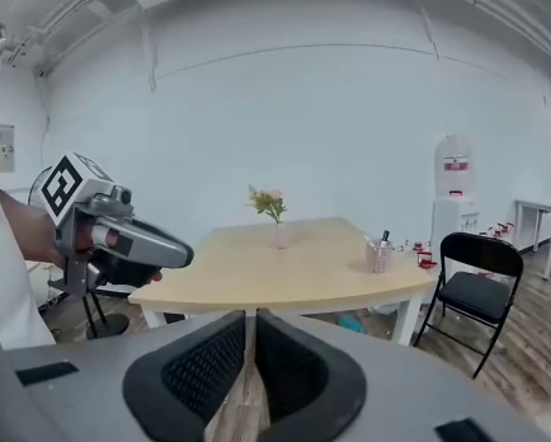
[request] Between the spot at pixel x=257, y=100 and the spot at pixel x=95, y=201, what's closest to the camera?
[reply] The spot at pixel x=95, y=201.
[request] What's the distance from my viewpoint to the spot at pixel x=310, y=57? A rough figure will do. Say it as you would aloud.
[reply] One hundred twenty-three centimetres.
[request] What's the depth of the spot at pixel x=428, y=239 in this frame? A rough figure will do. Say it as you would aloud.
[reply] One hundred fifty centimetres.
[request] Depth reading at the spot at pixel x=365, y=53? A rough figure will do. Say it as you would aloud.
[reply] One hundred twenty-one centimetres.
